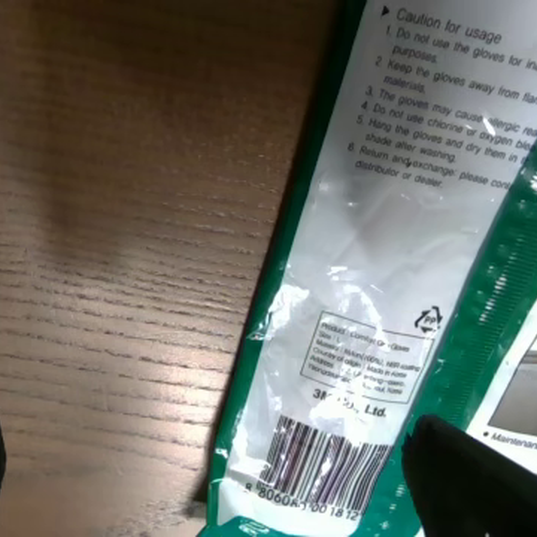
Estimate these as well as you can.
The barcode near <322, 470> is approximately 34 mm in width.
